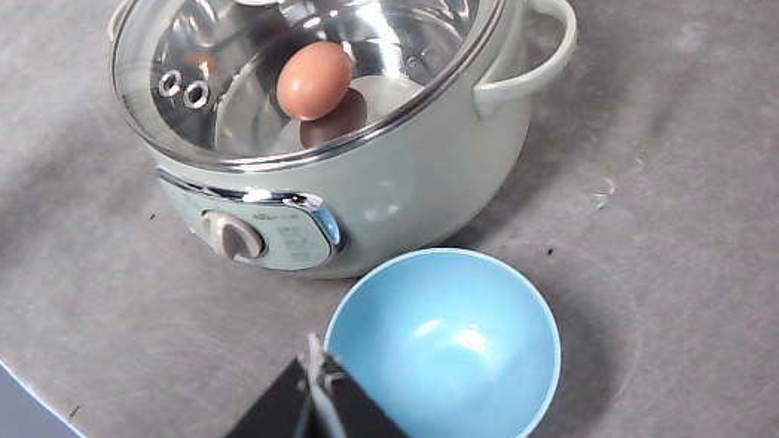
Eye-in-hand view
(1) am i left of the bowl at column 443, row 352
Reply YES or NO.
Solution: YES
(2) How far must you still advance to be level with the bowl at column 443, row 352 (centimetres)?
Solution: 22.5 cm
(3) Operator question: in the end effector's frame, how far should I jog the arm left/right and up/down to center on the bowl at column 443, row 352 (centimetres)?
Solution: right 7.6 cm; down 12.9 cm
